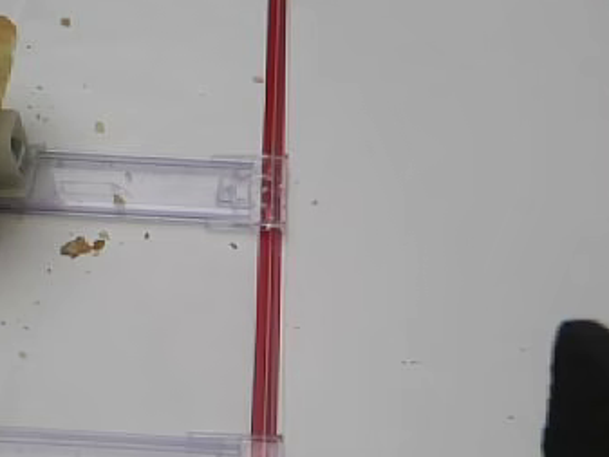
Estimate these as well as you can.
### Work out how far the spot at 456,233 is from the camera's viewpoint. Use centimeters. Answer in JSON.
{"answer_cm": 40.4}

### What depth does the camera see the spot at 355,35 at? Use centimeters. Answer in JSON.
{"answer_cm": 46.5}

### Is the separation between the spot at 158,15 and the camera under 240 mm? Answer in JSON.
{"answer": false}

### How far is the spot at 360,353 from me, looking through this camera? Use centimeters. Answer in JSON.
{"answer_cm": 37.0}

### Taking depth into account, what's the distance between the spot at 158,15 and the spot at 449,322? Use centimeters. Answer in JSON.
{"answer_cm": 22.1}

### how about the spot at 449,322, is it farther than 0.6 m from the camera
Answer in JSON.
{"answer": false}

